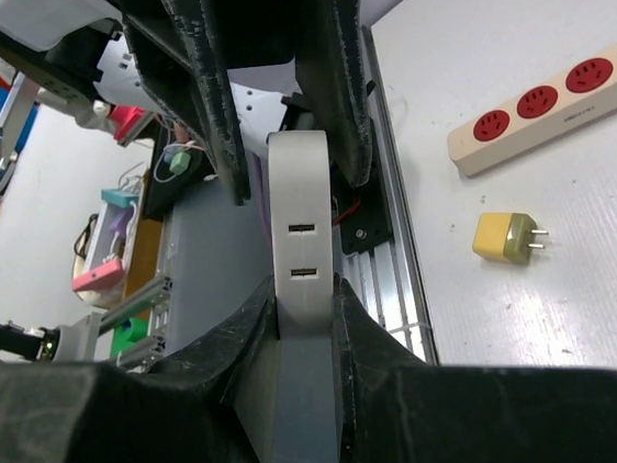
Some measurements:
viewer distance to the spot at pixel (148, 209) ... 103 centimetres.
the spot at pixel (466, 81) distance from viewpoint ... 51 centimetres.
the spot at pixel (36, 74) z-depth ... 43 centimetres.
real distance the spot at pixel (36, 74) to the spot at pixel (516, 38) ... 51 centimetres.
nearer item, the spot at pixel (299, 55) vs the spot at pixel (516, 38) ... The spot at pixel (299, 55).
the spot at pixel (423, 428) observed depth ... 3 centimetres.
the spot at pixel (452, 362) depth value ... 39 centimetres.
